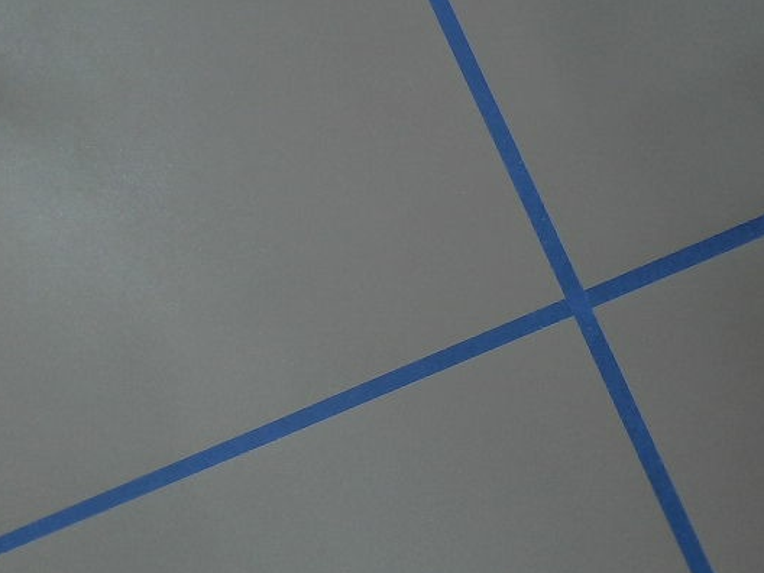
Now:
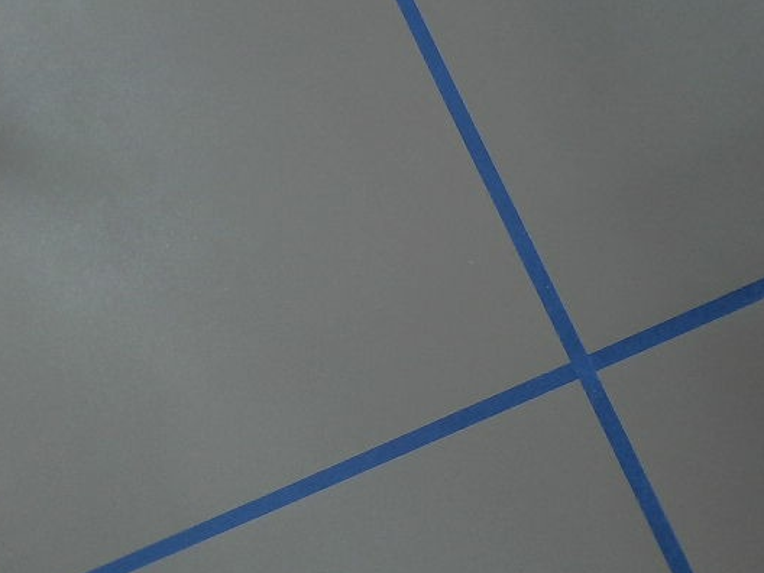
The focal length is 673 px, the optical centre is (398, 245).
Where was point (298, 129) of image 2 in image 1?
[281, 49]
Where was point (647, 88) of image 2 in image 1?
[655, 8]
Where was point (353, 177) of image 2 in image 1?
[339, 101]
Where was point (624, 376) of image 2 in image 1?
[620, 313]
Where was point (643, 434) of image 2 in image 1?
[639, 374]
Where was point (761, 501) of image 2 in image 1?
[762, 444]
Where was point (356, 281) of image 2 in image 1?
[341, 211]
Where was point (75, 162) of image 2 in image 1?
[42, 83]
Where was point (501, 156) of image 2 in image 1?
[497, 80]
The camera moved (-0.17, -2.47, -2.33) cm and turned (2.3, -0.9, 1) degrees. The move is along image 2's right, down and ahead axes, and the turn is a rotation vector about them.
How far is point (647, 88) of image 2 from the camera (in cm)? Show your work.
Same point in image 1: (655, 8)
Lens distortion: small
Corrected for the turn = (655, 8) rotated by (-2.3, 0.9, -1) degrees = (660, 32)
Parallax in y = 32 − 88 = -56 px
Pixels from centre = 32 − 245 = -213 px
Depth = (focal length × move down − pixels from centre × move ahead) ÷ parallax = (673 × (-2.47) − (-213) × (-2.33)) ÷ (-56) = (-1662.31 − 496.29) ÷ (-56) = -2158.6 ÷ (-56) = 38.5 cm
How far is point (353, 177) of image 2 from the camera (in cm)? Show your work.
Same point in image 1: (339, 101)
Lens distortion: small
Corrected for the turn = (339, 101) rotated by (-2.3, 0.9, -1) degrees = (348, 130)
Parallax in y = 130 − 177 = -47 px
Pixels from centre = 130 − 245 = -115 px
Depth = (focal length × move down − pixels from centre × move ahead) ÷ parallax = (673 × (-2.47) − (-115) × (-2.33)) ÷ (-47) = (-1662.31 − 267.95) ÷ (-47) = -1930.26 ÷ (-47) = 41.1 cm
